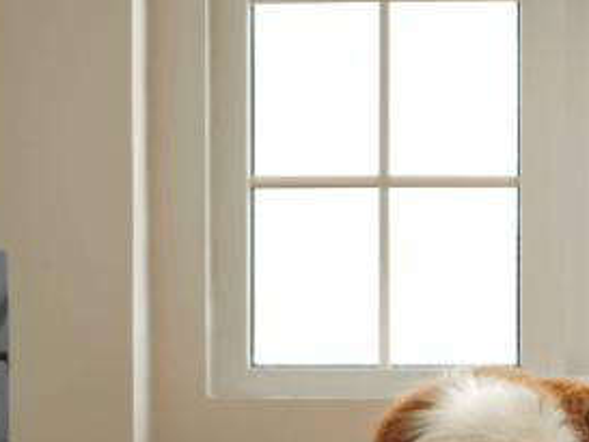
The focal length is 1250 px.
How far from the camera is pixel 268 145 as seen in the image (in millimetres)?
3172

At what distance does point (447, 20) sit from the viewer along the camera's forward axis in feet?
10.2

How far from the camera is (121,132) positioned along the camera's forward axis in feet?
9.54

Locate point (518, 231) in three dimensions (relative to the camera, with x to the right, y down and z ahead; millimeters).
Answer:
(549, 25, 3023)

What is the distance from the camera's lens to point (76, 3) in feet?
9.65

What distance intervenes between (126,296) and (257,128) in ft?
1.91

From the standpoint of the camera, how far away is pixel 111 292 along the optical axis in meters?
2.89

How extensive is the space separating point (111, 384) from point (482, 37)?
123cm

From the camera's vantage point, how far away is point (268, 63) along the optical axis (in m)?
3.19

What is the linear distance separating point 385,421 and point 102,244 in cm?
94

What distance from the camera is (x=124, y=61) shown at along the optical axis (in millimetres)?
2918

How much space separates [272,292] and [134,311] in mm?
398

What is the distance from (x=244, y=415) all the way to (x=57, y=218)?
63 cm

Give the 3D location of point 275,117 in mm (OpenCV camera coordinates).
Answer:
(-46, -258, 3178)

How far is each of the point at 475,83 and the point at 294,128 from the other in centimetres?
47

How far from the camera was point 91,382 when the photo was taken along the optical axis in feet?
9.45

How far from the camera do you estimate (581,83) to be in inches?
121

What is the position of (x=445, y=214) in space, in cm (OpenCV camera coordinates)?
(37, -2, 308)
